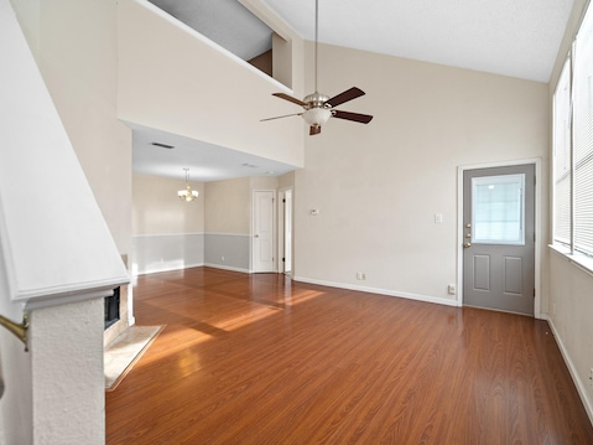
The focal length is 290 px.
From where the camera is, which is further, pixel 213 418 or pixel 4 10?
pixel 213 418

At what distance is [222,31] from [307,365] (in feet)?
19.9

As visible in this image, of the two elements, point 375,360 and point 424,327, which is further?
point 424,327

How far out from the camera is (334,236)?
5640 mm

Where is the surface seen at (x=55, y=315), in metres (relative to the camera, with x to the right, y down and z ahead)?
(-0.48, 0.18, 0.57)

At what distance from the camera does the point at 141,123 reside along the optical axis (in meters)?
3.25

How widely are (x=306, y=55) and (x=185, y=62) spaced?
3.10m

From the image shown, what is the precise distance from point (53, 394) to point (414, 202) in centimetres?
487

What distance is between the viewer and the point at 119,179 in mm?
3146

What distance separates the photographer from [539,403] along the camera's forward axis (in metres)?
2.11

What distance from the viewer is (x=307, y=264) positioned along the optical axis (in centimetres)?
599

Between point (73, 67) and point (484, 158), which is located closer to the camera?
point (73, 67)

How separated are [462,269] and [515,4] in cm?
319

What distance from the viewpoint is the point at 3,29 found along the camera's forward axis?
103 centimetres

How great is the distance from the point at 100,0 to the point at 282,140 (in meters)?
3.11

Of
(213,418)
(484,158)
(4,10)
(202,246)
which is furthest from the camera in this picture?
(202,246)

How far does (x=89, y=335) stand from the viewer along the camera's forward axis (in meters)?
0.61

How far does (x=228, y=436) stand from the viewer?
1747 mm

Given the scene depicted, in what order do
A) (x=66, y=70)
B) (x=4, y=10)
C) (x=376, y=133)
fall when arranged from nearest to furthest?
(x=4, y=10), (x=66, y=70), (x=376, y=133)

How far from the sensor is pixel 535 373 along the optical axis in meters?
2.51

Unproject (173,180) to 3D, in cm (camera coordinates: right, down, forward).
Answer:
(-316, -108, 750)

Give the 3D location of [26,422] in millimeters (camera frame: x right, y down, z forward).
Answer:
(-555, 410, 589)

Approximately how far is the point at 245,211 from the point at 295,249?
74.7 inches
